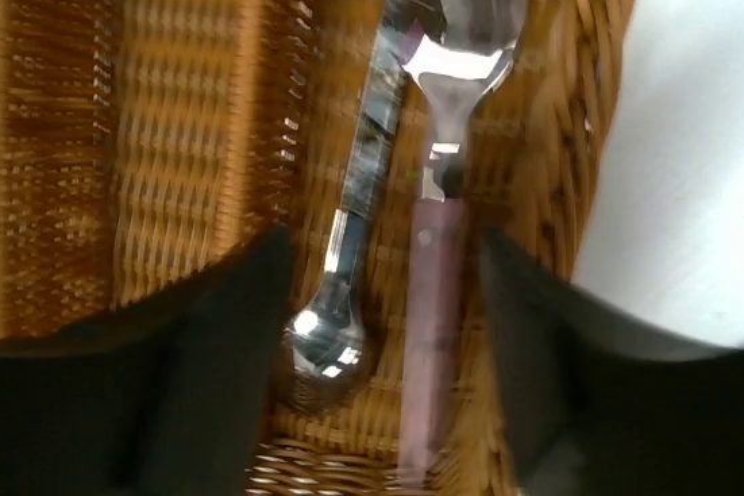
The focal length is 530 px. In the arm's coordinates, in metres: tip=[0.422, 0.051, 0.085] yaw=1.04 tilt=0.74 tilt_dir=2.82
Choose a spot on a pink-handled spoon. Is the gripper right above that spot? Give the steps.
Pink-handled spoon: at (436, 253)
Where the gripper would land: (414, 203)
Offset right in the image ≈ 0.009 m
Offset up in the image ≈ -0.018 m
Image right, in the arm's axes = (cos(yaw), sin(yaw)) = (cos(1.04), sin(1.04)) = (0.506, 0.862)
Image up, in the arm's axes = (-sin(yaw), cos(yaw)) = (-0.862, 0.506)
Move = offset right * image right + offset up * image up = 0.009 * (0.506, 0.862) + (-0.018) * (-0.862, 0.506) = (0.020, -0.001) m
Target = tip + move = (0.422, 0.051) + (0.020, -0.001) = (0.442, 0.050) m
Length of the move = sqrt(0.020^2 + (-0.001)^2) = 0.02002 m
Lined up (within 0.02 m)? 0.02002 >= 0.02, so no
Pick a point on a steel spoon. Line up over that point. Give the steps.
Steel spoon: at (359, 185)
Where the gripper would land: (414, 203)
Offset right in the image ≈ -0.022 m
Offset up in the image ≈ 0.006 m
Image right, in the arm's axes = (cos(yaw), sin(yaw)) = (cos(1.04), sin(1.04)) = (0.506, 0.862)
Image up, in the arm's axes = (-sin(yaw), cos(yaw)) = (-0.862, 0.506)
Move = offset right * image right + offset up * image up = -0.022 * (0.506, 0.862) + 0.006 * (-0.862, 0.506) = (-0.016, -0.016) m
Target = tip + move = (0.422, 0.051) + (-0.016, -0.016) = (0.406, 0.035) m
Length of the move = sqrt((-0.016)^2 + (-0.016)^2) = 0.023 m
Already lined up (within 0.02 m)? 0.023 >= 0.02, so no
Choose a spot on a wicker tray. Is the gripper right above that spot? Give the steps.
Wicker tray: at (177, 50)
Where the gripper would land: (414, 203)
Offset right in the image ≈ -0.099 m
Offset up in the image ≈ 0.057 m
Image right, in the arm's axes = (cos(yaw), sin(yaw)) = (cos(1.04), sin(1.04)) = (0.506, 0.862)
Image up, in the arm's axes = (-sin(yaw), cos(yaw)) = (-0.862, 0.506)
Move = offset right * image right + offset up * image up = -0.099 * (0.506, 0.862) + 0.057 * (-0.862, 0.506) = (-0.099, -0.056) m
Target = tip + move = (0.422, 0.051) + (-0.099, -0.056) = (0.323, -0.005) m
Length of the move = sqrt((-0.099)^2 + (-0.056)^2) = 0.114 m
Lined up (within 0.02 m)? 0.114 >= 0.02, so no
